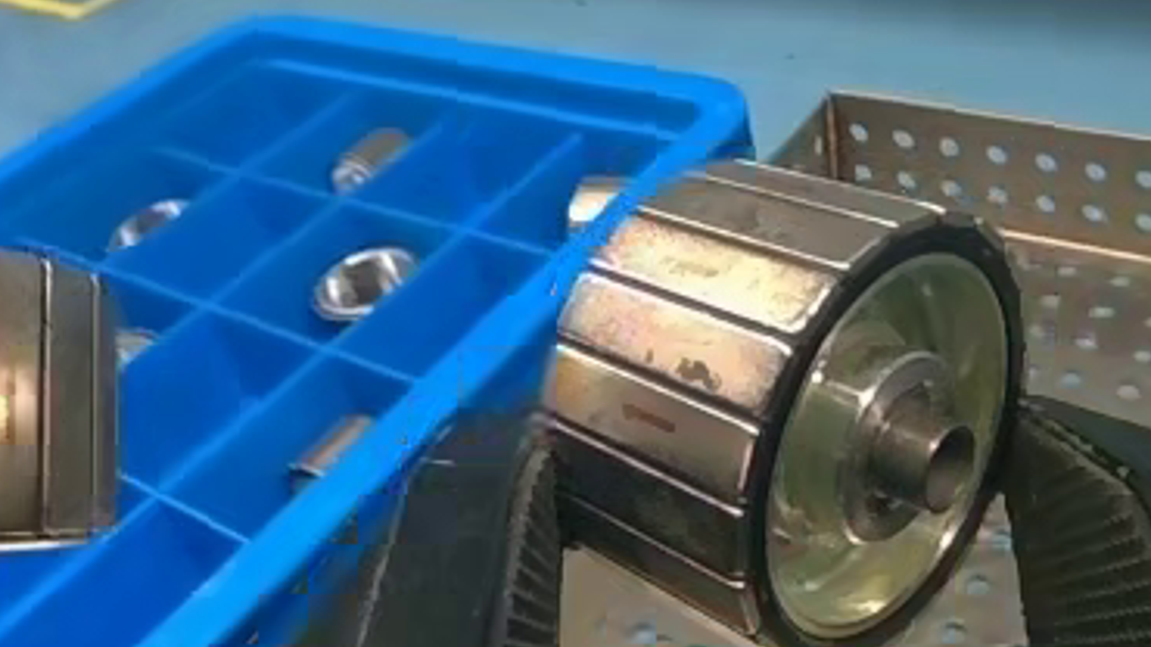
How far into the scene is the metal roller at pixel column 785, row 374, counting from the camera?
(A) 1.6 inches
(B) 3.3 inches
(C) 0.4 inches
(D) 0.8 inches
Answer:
(B)
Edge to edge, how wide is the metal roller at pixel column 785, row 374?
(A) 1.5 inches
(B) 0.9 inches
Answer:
(A)
